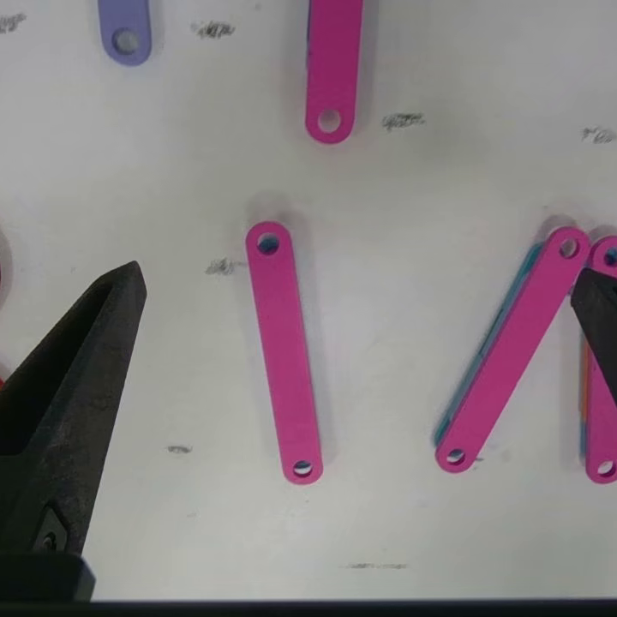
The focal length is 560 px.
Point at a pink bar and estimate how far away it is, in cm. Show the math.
Pixel: (268, 242)
Edge pixels: (264, 355), (306, 350)
Span in pixels = sqrt((306 - 264)^2 + (355 - 350)^2) = 42 px
Physical span: about 1.9 cm
Distance = focal length * physical span / span in pixels = 560 * 1.9 / 42 = 25.3 cm
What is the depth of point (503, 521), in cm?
30.0
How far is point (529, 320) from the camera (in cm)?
25.4
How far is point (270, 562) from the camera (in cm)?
29.8
